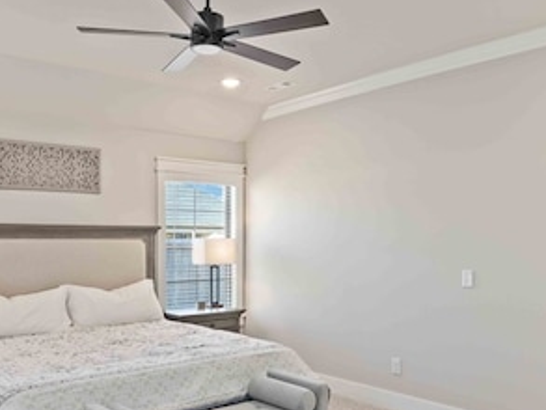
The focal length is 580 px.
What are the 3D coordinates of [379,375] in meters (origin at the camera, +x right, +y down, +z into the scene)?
(0.90, 1.47, 4.97)

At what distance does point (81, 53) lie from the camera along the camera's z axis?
4306 millimetres

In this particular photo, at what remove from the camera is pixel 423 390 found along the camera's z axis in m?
4.65

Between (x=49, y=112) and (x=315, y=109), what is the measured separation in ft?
7.94

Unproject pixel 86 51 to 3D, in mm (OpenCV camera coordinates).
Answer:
(-1360, -1099, 4275)

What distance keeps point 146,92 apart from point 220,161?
1.31m

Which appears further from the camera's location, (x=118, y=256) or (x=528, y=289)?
(x=118, y=256)

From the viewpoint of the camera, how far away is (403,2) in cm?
360

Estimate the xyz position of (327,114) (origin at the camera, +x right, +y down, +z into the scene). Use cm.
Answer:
(48, -81, 557)

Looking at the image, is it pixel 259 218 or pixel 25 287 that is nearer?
pixel 25 287

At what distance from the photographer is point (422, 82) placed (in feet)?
15.9

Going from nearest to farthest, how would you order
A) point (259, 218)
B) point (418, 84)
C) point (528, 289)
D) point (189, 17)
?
point (189, 17) < point (528, 289) < point (418, 84) < point (259, 218)

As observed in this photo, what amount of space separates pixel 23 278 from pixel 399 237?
3153 mm

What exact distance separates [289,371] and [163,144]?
115 inches

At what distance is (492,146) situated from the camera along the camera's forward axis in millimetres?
4390

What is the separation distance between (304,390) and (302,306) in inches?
94.3

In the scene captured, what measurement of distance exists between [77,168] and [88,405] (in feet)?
9.46

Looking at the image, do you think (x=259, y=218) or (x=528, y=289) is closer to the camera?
(x=528, y=289)

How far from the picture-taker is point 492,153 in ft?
14.4

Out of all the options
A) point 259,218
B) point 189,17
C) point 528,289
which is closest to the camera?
point 189,17

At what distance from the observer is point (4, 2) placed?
337cm

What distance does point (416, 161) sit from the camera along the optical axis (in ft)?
15.9

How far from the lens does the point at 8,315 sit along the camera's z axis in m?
4.13
